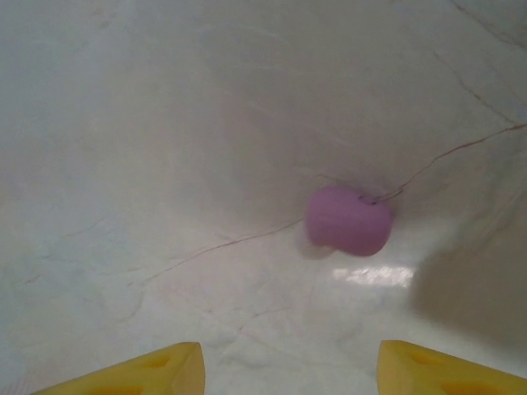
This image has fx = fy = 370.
Does the purple earbud lie left or right of the jaws?
Right.
If the gripper moves 3 cm in the direction it points, is it still short of the purple earbud, or not?
No.
To get the purple earbud straight ahead of the gripper, up or down in its camera view?
Up.
